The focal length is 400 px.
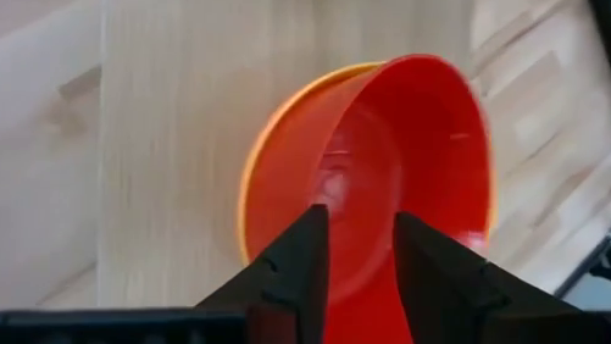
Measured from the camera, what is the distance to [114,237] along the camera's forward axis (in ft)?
0.587

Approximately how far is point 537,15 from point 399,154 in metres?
0.385

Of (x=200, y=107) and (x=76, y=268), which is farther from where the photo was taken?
(x=76, y=268)

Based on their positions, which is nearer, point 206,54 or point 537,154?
point 206,54

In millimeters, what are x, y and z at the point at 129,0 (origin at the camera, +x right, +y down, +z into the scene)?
(-75, -74, 170)

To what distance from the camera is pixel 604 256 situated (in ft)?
1.916

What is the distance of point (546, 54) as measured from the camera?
0.464 m

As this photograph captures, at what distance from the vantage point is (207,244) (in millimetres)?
195

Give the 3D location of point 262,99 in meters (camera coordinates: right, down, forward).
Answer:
(-0.021, -0.036, 0.197)

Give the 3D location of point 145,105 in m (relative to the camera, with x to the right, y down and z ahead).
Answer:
(-0.070, -0.030, 0.177)

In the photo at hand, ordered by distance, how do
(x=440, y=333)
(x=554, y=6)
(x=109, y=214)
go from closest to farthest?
1. (x=440, y=333)
2. (x=109, y=214)
3. (x=554, y=6)

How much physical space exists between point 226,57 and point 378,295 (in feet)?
0.454

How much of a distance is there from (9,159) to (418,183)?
0.924 ft

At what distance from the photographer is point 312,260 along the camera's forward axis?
7.8cm

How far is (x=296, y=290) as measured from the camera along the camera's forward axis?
2.56 inches

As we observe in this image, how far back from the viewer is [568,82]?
1.582 feet

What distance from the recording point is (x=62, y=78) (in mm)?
293

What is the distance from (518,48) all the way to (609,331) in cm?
49.7

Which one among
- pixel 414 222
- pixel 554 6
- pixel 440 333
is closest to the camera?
pixel 440 333

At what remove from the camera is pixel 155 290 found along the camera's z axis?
0.189m

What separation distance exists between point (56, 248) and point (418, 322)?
30.3cm

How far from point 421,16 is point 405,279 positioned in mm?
184

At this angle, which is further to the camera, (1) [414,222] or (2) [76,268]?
(2) [76,268]
